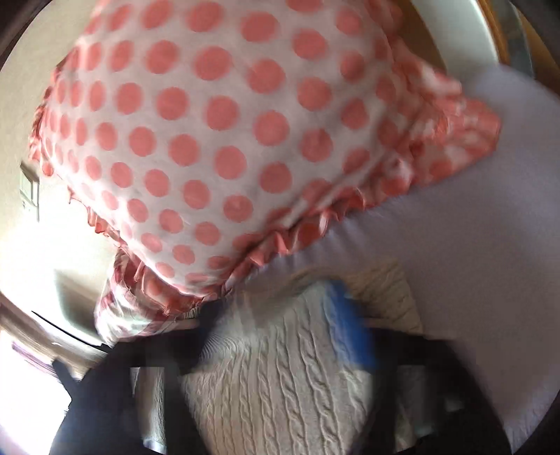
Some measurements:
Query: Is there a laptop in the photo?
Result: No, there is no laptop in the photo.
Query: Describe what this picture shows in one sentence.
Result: A frilled white pillow with red polka dots rests on a pale purple sheet beside a cream cable-knit fabric, with blurry dark gripper parts in the foreground.
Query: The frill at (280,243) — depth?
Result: 254 mm.
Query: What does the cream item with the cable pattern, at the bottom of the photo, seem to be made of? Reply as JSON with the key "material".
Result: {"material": "knitted fabric"}
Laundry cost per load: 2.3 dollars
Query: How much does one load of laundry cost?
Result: 2.3 dollars
